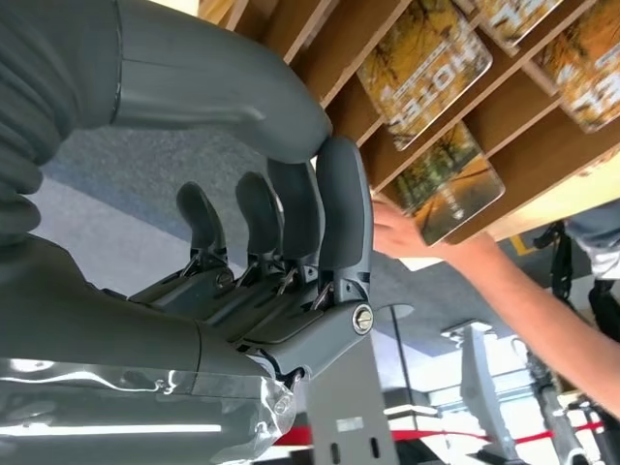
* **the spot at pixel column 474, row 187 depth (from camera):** 20.5 centimeters
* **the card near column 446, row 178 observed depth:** 21.7 centimeters
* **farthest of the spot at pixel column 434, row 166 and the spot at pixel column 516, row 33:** the spot at pixel column 434, row 166
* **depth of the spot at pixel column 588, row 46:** 16.8 centimeters
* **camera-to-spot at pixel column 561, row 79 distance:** 17.6 centimeters
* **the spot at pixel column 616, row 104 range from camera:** 15.9 centimeters
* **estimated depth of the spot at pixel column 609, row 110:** 16.1 centimeters
